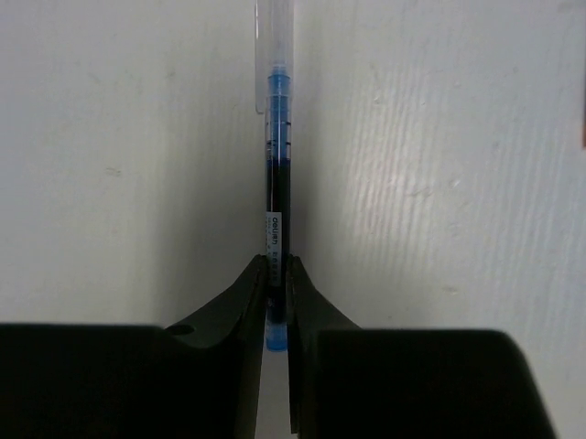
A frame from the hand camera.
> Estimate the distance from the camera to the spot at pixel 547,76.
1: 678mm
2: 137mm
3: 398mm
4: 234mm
2
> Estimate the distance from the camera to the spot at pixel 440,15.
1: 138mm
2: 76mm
1
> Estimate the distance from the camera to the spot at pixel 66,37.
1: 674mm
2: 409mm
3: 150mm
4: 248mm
3
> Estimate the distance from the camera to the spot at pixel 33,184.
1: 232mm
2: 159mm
2
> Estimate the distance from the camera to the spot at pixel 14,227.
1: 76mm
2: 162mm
2
